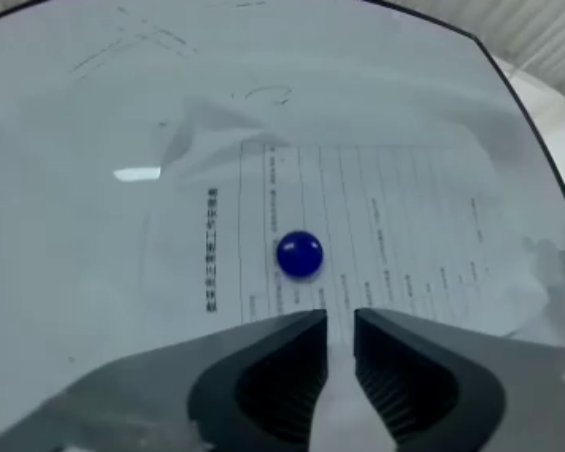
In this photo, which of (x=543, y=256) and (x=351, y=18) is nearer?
(x=543, y=256)

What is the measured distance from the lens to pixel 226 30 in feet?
0.703

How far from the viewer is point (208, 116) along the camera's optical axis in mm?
184

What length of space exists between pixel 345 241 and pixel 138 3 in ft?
1.250

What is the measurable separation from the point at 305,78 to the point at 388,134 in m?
0.099

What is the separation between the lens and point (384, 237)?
172mm

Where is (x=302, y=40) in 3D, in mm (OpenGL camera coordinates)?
(15, 210, -222)

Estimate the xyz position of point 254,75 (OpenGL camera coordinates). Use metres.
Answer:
(-0.031, 0.141, -0.201)

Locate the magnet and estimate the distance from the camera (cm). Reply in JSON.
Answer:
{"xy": [299, 254], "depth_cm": 15.8}

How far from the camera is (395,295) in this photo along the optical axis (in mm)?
162

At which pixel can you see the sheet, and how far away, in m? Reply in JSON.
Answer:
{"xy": [357, 221], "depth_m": 0.174}

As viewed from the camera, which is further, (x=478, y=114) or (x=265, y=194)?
(x=478, y=114)

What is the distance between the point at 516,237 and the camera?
0.186 m

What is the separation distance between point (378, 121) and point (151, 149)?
0.201 m

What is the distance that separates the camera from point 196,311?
0.149 metres

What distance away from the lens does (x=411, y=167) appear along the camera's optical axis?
0.632ft

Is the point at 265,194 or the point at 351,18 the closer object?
the point at 265,194

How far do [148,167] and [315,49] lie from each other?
0.687 feet

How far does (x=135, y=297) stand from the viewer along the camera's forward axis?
0.147m
